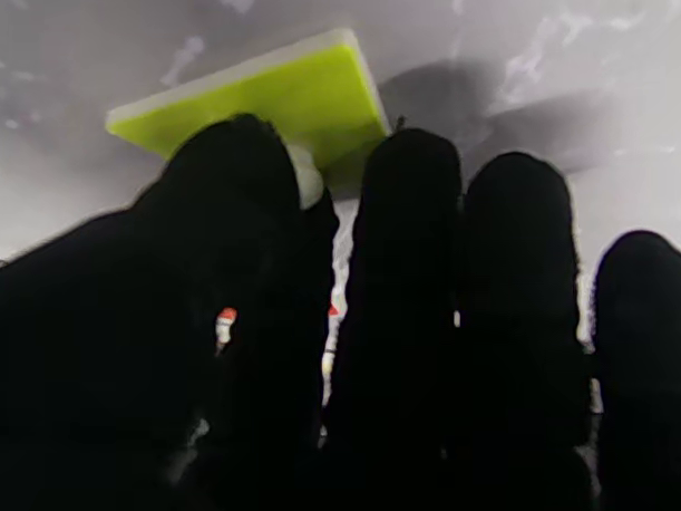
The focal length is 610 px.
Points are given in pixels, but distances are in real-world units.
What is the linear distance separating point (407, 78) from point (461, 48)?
10mm

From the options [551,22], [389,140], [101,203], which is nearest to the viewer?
[551,22]

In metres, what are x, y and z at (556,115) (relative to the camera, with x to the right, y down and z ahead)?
(0.038, -0.025, 0.108)

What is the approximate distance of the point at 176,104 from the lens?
10.1 cm

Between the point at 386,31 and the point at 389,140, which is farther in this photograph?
the point at 389,140

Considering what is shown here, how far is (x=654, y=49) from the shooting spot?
9.2 centimetres

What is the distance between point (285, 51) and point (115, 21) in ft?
0.079

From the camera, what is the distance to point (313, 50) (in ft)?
0.290

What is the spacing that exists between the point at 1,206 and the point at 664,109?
13.9 centimetres

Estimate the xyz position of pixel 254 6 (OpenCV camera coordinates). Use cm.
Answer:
(-1.2, -3.4, 8.1)

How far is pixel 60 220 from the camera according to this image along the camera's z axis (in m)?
0.145

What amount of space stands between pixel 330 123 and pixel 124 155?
0.042 meters

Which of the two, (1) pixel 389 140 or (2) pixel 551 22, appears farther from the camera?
(1) pixel 389 140

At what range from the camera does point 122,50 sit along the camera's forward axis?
9.0 centimetres

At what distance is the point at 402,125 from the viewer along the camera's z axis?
4.28 inches

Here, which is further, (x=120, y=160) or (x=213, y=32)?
(x=120, y=160)

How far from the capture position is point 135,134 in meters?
0.110

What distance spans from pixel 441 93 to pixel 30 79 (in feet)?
0.218

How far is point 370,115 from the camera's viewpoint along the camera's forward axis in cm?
10.3

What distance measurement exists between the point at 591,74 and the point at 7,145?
10.5cm

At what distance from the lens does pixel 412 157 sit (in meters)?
0.105

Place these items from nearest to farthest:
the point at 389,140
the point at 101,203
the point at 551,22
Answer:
the point at 551,22
the point at 389,140
the point at 101,203

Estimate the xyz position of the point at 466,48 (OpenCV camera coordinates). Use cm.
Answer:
(1.9, -3.1, 9.1)
